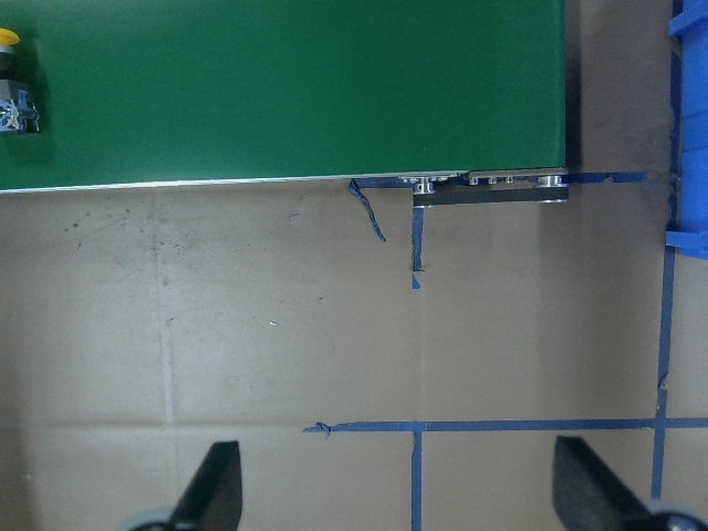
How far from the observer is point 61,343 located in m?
0.509

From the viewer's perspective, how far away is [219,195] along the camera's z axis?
1.608ft

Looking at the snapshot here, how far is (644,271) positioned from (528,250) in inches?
4.42

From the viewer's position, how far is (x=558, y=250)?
1.601 ft

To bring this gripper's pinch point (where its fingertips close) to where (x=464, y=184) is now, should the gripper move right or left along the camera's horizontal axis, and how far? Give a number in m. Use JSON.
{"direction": "right", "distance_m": 0.078}

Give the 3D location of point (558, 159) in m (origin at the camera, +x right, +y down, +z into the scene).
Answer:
(0.160, -0.084, 0.408)

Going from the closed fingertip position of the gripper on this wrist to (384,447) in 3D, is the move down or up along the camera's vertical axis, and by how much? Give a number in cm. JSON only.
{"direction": "down", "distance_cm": 12.4}

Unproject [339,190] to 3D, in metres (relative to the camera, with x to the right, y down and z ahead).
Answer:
(-0.016, -0.071, 0.487)

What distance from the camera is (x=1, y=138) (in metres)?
0.419

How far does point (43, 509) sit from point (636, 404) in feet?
1.999

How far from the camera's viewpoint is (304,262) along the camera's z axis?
1.625 feet

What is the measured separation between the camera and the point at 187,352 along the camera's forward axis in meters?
0.507

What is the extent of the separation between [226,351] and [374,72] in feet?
0.964

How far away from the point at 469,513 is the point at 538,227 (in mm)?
294

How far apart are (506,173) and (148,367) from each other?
0.382 metres

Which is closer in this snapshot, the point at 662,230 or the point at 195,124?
the point at 195,124

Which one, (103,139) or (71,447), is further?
(71,447)

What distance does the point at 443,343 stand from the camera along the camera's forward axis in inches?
19.70

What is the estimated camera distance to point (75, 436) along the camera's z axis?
1.704 ft

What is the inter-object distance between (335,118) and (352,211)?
0.103m

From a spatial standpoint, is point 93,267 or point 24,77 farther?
point 93,267

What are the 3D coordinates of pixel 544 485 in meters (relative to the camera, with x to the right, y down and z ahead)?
(0.188, 0.219, 0.512)

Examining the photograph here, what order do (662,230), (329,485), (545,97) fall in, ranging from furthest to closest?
(329,485), (662,230), (545,97)

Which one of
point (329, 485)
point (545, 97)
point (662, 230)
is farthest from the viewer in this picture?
point (329, 485)

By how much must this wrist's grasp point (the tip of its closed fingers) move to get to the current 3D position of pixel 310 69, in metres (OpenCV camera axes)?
(-0.048, -0.213, 0.248)

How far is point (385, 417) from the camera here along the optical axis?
0.510 metres

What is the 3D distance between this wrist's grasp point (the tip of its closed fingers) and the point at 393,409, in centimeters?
36.0
